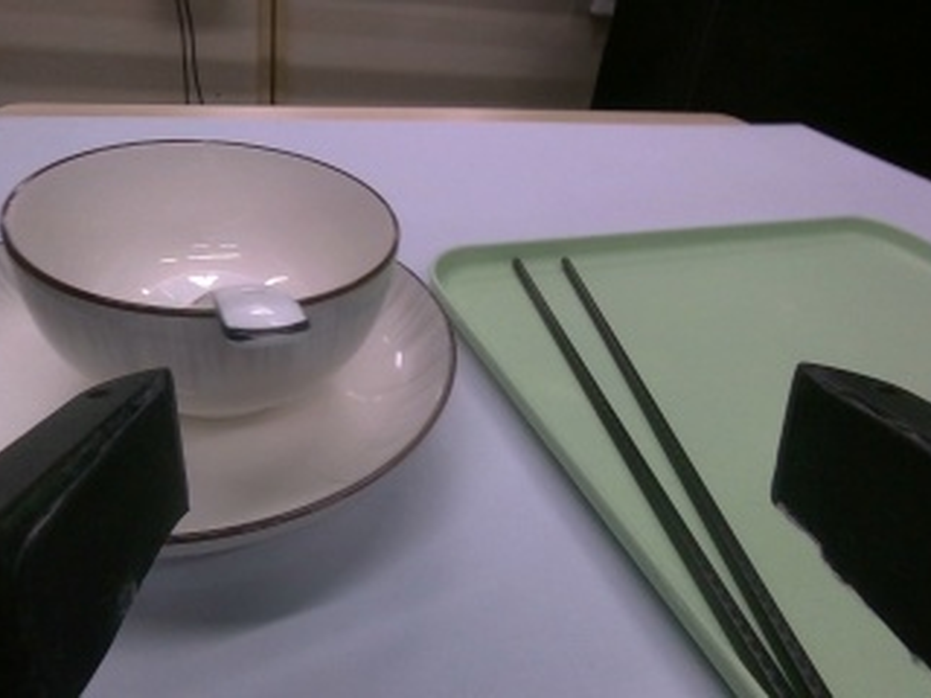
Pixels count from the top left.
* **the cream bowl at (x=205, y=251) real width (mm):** 96
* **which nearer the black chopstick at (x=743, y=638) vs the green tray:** black chopstick
